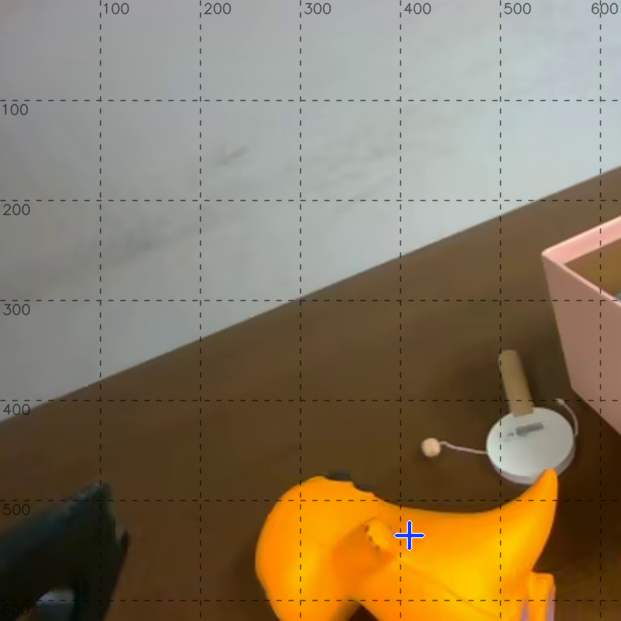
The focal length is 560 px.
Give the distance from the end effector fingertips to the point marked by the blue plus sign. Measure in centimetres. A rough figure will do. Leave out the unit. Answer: 15
